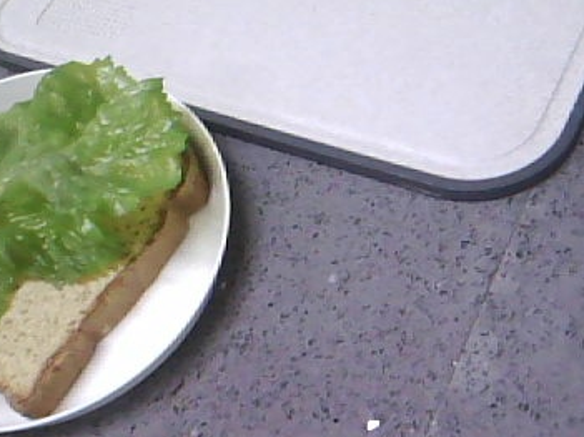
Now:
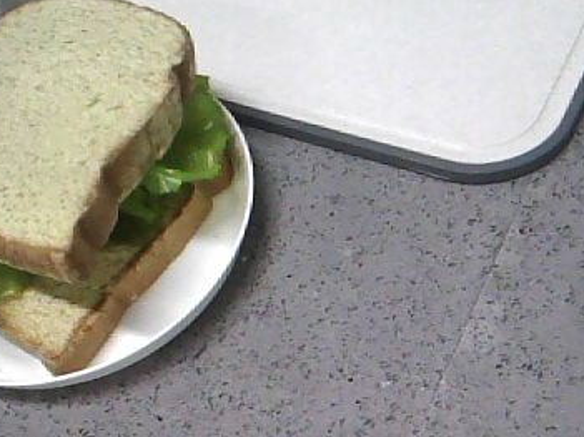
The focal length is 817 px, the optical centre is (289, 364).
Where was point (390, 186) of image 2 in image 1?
[377, 204]
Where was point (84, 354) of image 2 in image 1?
[53, 396]
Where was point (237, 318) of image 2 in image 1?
[216, 351]
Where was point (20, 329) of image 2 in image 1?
out of view
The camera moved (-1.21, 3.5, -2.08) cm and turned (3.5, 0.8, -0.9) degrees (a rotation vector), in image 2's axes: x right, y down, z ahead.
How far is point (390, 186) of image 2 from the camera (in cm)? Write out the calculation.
Same point in image 1: (377, 204)
Lens distortion: small
Without the rotation = (377, 204) rotated by (-3.5, -0.8, 0.9) degrees = (367, 257)
Parallax in y = 257 - 186 = 71 px
Pixels from centre = 257 - 364 = -107 px
Depth = (focal length * move down - pixels from centre * move ahead) / parallax = (817 * 3.5 - (-107) * (-2.08)) / 71 = (2859.5 - 222.56) / 71 = 2636.94 / 71 = 37.1 cm
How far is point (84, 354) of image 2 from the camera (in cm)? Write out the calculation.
Same point in image 1: (53, 396)
Lens distortion: small
Without the rotation = (53, 396) rotated by (-3.5, -0.8, 0.9) degrees = (39, 443)
Parallax in y = 443 - 354 = 89 px
Pixels from centre = 443 - 364 = 79 px
Depth = (focal length * move down - pixels from centre * move ahead) / parallax = (817 * 3.5 - 79 * (-2.08)) / 89 = (2859.5 - (-164.32)) / 89 = 3023.82 / 89 = 34.0 cm
